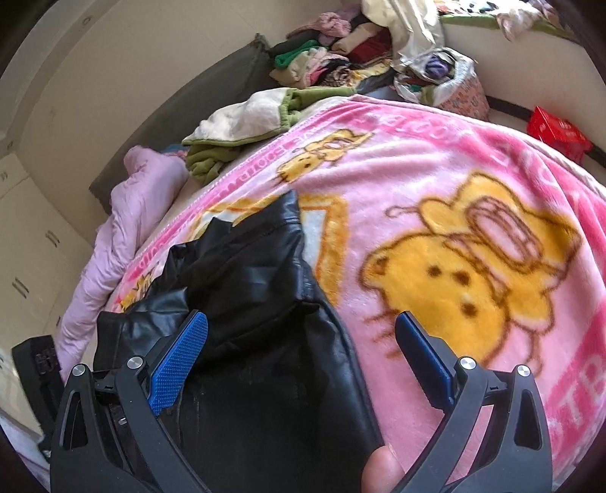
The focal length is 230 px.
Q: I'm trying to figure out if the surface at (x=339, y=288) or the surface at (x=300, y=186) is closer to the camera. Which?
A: The surface at (x=339, y=288).
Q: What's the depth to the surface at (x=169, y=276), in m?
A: About 0.386 m.
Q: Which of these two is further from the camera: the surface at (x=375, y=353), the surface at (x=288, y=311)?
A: The surface at (x=288, y=311).
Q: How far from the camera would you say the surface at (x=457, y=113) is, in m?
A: About 0.923 m.
